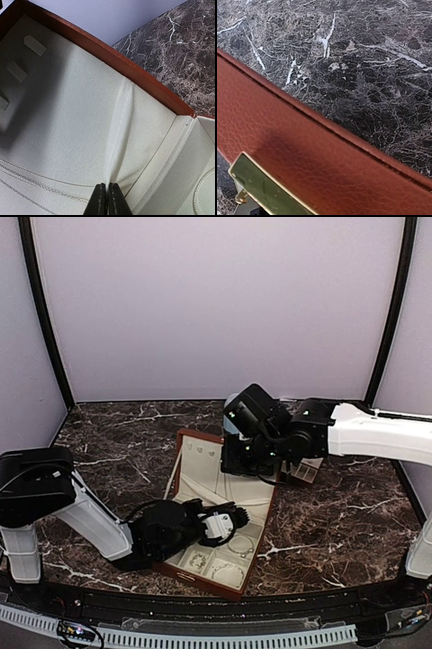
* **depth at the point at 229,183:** 35.8 centimetres
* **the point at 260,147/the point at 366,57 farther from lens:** the point at 366,57
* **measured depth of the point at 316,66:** 29.8 centimetres
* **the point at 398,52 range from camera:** 25.1 centimetres
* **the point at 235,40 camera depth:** 37.8 centimetres
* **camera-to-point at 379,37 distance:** 26.3 centimetres
